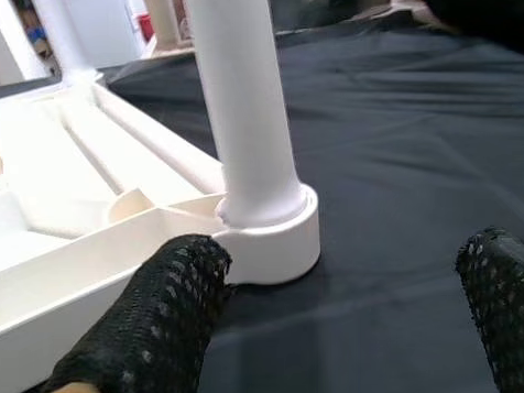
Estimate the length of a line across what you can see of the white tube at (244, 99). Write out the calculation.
Real size ≈ 3.3 cm
Endpoints: (207, 106), (282, 93)
Size in the image = √((282 − 207)² + (106 − 93)²) = 76 px
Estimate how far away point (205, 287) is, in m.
0.088
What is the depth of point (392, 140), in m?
0.377
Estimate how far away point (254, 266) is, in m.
0.224
